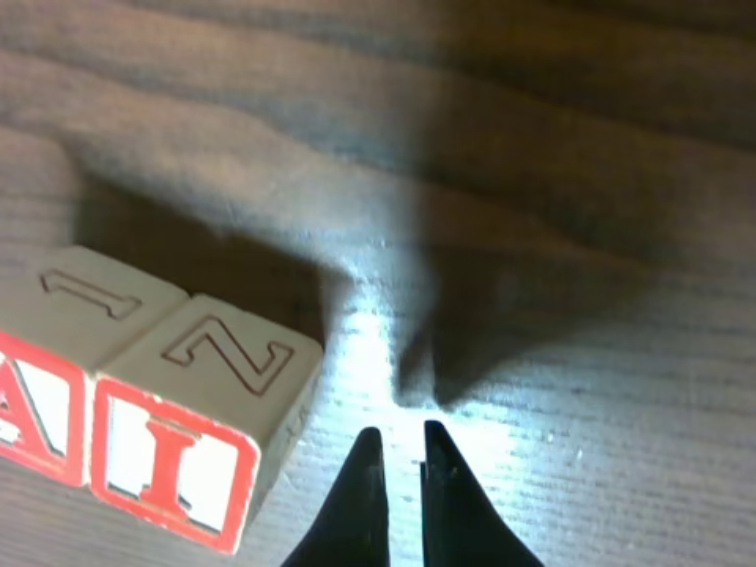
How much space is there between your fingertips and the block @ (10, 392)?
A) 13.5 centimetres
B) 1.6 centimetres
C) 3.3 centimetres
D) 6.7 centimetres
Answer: D)
